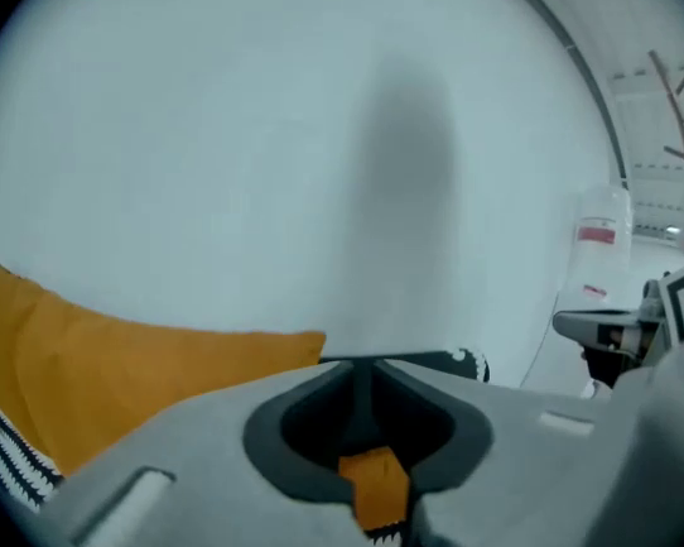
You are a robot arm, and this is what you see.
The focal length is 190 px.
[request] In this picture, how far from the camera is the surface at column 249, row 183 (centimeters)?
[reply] About 25.3cm.
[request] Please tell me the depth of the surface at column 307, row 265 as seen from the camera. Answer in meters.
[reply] Its depth is about 0.297m.
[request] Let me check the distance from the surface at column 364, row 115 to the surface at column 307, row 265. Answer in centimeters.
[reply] Roughly 26.4cm in a straight line.
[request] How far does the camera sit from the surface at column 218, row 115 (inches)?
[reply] Approximately 8.5in.
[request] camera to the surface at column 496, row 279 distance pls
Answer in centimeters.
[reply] That's 39.5cm.
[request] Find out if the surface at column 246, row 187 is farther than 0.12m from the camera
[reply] yes
